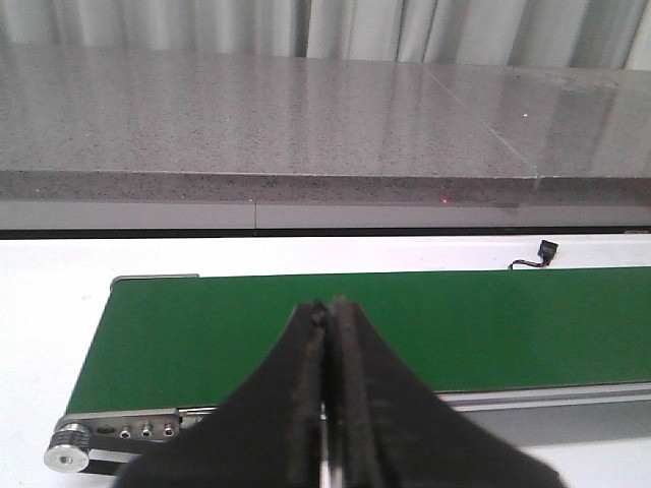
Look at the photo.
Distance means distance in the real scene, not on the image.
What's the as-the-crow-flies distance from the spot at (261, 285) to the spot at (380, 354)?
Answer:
approx. 15.4 in
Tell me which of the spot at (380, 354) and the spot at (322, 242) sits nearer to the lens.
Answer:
the spot at (380, 354)
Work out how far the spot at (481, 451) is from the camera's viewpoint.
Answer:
approx. 2.4 in
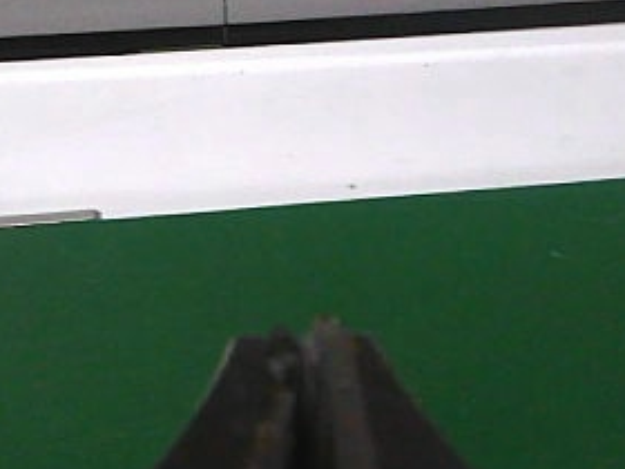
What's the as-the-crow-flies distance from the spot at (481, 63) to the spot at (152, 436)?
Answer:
approx. 11.8 in
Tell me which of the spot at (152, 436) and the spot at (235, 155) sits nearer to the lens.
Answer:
the spot at (152, 436)
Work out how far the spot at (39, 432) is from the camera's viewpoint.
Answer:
approx. 13.7 in
